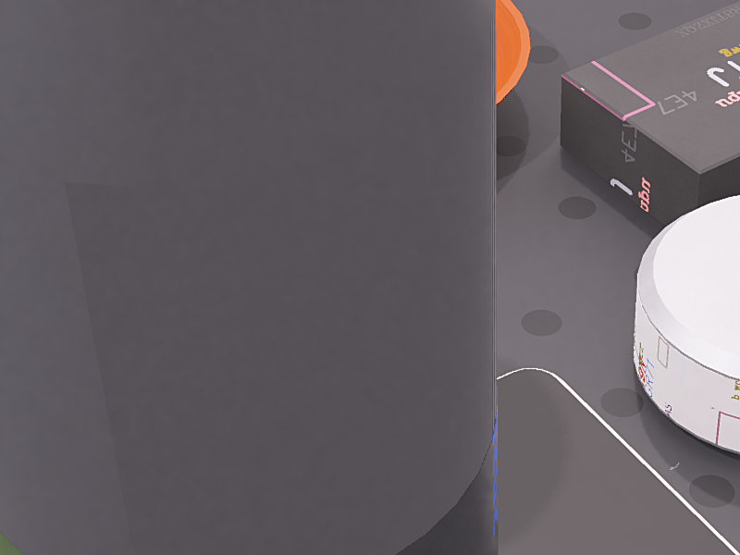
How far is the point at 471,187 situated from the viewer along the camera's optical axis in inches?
10.05

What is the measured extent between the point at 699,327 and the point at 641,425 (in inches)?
1.49

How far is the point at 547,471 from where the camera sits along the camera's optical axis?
49.6 centimetres

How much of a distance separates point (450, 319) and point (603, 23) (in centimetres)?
44.0

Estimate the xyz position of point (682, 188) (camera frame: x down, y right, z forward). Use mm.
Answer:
(-28, 96, 572)

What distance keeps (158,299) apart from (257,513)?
4.2cm

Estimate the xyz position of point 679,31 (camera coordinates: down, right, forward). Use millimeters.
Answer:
(-83, 104, 622)

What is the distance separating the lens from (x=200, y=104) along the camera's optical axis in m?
0.222

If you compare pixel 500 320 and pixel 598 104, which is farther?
pixel 598 104

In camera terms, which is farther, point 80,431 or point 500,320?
point 500,320

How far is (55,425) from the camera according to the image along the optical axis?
0.255 meters

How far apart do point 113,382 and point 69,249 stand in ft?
0.074

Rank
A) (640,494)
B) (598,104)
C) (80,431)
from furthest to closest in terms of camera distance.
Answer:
1. (598,104)
2. (640,494)
3. (80,431)

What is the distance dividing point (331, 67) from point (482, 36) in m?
0.028

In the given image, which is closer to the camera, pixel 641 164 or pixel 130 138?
pixel 130 138

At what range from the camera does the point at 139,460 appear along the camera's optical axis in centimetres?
25.5

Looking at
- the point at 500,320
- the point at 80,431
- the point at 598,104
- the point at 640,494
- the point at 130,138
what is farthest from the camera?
the point at 598,104

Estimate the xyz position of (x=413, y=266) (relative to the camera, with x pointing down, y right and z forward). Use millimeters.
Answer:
(-1, 6, 249)

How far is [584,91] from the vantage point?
59.9 centimetres

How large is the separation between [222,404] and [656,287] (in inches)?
11.11

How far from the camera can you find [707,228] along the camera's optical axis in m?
0.531

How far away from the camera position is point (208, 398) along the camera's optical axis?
0.809 feet

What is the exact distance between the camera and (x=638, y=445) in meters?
0.514
